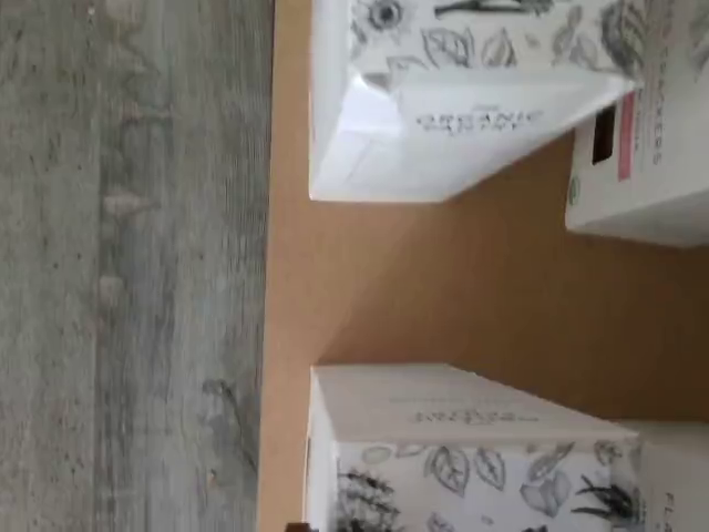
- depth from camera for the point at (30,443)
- 14.2 inches
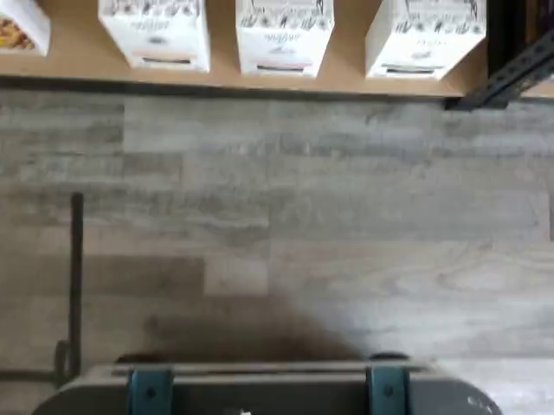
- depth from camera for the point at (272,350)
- 34.0 inches
